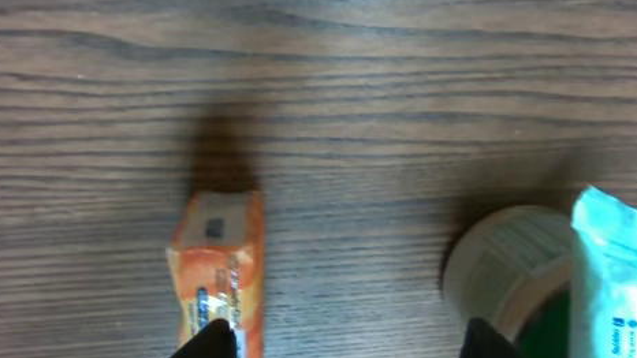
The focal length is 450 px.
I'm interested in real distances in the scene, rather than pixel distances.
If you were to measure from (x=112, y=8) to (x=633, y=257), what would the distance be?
0.163m

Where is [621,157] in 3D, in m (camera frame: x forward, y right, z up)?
(0.180, 0.128, 0.009)

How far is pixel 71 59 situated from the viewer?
155 millimetres

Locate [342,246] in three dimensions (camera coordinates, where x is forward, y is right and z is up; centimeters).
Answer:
(18.1, 1.0, -2.8)

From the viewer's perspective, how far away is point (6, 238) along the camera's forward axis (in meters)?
0.170

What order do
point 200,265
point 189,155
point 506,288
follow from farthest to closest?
1. point 189,155
2. point 506,288
3. point 200,265

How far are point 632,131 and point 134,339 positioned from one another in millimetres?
224

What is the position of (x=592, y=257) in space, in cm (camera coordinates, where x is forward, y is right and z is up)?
(8.1, 5.2, -1.5)

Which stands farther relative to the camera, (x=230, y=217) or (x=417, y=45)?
(x=417, y=45)

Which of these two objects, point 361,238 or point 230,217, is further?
point 361,238

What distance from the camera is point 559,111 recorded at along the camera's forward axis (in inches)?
6.79

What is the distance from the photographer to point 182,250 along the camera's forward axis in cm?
12.2

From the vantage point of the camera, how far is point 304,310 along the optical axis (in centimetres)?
18.8

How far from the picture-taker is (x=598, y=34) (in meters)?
0.165

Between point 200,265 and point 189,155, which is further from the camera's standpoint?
point 189,155

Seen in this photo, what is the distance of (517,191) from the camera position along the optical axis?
7.11 inches

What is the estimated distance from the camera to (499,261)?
6.07 inches

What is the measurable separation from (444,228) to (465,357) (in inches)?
4.17

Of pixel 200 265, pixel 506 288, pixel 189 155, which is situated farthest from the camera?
pixel 189 155

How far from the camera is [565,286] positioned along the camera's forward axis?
5.13 inches

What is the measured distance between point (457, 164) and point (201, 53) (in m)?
0.105

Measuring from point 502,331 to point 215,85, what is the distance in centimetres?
12.8

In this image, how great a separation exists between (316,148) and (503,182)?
79 millimetres
